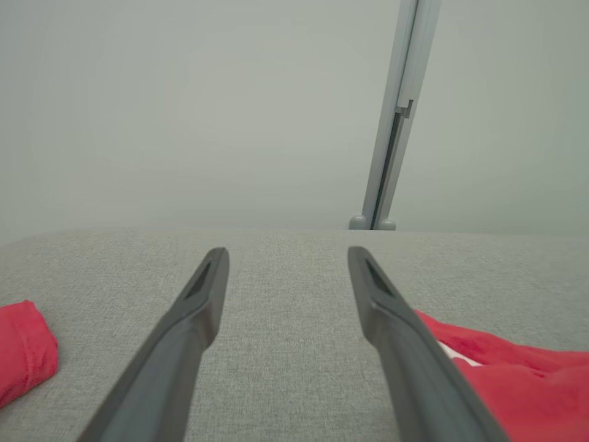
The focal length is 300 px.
(1) Is distance camera to pixel <420, 37> smaller than 25 cm?
Solution: No.
(2) Is distance camera to pixel <554, 230> smaller than 40 cm?
Solution: No.
(3) Is distance camera to pixel <125, 230> smaller than 19 cm?
Solution: No.
(4) Is distance camera to pixel <482, 81> smaller than 30 cm?
Solution: No.
(5) Is distance camera to pixel <288, 192> smaller than 100 cm?
Solution: Yes.
(6) Is distance camera to pixel <558, 131> smaller than 32 cm?
Solution: No.
(7) Is pixel <354, 411> more than 30 cm from where the picture was taken?
Solution: No.
